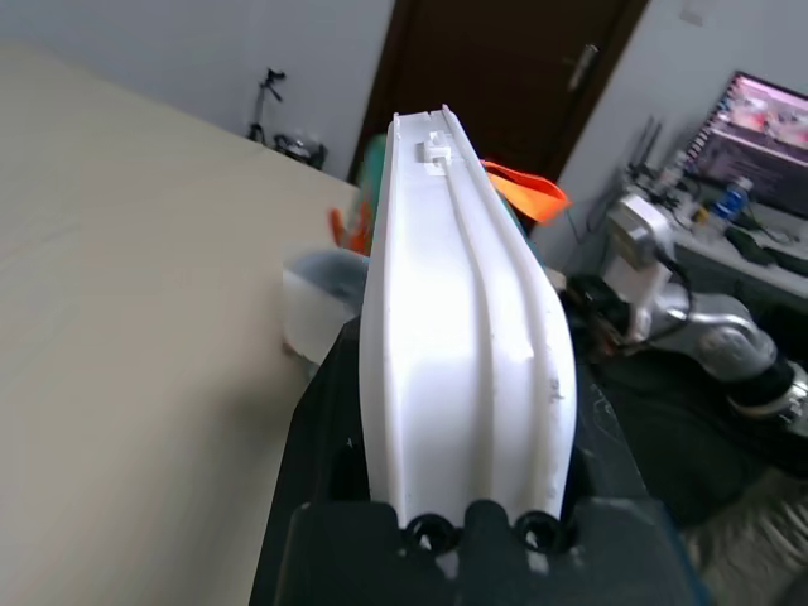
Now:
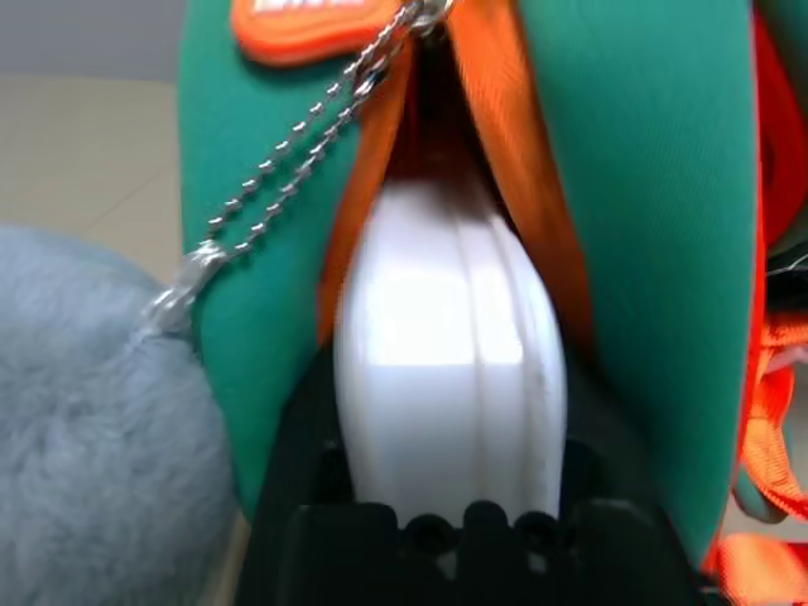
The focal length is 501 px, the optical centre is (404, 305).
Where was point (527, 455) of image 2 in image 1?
moved
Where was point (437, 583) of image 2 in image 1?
on the gripper
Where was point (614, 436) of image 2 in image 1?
on the gripper
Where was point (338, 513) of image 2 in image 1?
on the gripper
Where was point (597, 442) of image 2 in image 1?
on the gripper
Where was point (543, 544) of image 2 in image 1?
on the gripper
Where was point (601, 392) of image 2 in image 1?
on the gripper
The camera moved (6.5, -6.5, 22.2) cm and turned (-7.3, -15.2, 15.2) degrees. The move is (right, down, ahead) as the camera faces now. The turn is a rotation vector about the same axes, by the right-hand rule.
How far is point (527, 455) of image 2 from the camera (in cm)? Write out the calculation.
Same point in image 1: it moved, so can't triangulate
Depth ≈ 7.4 cm
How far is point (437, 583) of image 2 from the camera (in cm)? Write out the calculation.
Same point in image 1: it moves with the camera, so can't triangulate
Depth ≈ 5.7 cm
